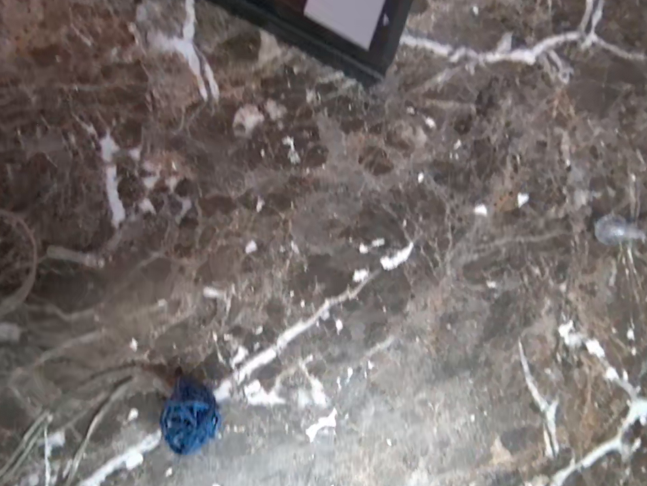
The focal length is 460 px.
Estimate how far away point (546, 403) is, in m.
0.277
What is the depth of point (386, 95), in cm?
24.7
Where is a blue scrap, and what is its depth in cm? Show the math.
Position in the image: (190, 416)
Edges: (164, 406), (216, 433)
Size in pixels = sqrt((216 - 164)**2 + (433 - 406)**2) = 59 px
Real size ~ 2.5 cm
Distance from the camera = focal length * real size / size in pixels = 460 * 2.5 / 59 = 19.5 cm
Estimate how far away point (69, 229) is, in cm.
21.0
